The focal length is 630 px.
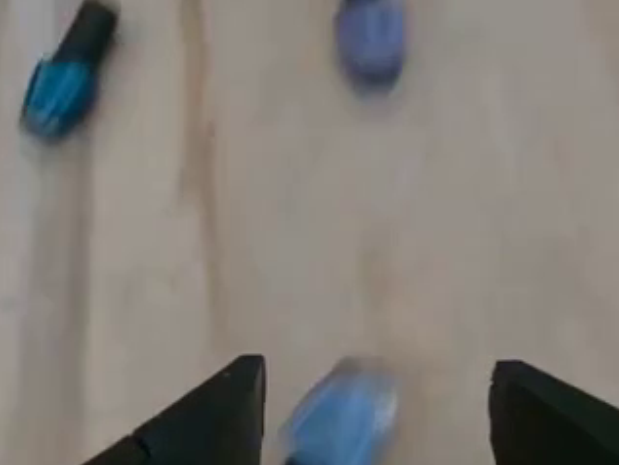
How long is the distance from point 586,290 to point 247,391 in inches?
5.08

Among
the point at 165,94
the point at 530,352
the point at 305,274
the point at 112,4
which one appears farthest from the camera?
the point at 112,4

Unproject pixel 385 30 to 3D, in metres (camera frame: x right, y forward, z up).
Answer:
(0.026, 0.223, 0.070)

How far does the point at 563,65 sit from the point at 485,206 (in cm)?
6.0

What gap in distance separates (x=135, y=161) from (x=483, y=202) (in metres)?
0.124

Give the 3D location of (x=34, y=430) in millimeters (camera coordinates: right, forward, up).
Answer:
(-86, 194, -62)

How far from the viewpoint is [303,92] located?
23.2 centimetres

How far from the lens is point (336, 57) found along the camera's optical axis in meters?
0.236

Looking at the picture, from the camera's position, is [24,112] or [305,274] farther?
[24,112]

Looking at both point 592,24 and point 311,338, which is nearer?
point 311,338

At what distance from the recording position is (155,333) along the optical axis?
201 millimetres

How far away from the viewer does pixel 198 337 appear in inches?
7.77

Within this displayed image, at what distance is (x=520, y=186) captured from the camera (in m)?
0.200

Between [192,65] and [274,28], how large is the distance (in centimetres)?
3.5

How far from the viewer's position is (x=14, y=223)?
231mm

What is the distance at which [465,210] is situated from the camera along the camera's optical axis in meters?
0.200

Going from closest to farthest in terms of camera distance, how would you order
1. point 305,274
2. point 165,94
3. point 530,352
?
point 530,352
point 305,274
point 165,94

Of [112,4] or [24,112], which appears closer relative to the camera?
[24,112]

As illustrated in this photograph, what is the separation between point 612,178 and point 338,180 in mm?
85

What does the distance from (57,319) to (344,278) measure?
0.097 metres

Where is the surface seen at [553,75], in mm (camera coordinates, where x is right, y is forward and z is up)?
(82, 215, 53)

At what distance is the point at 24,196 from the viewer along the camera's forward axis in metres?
0.235

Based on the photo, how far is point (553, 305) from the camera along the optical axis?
181 mm
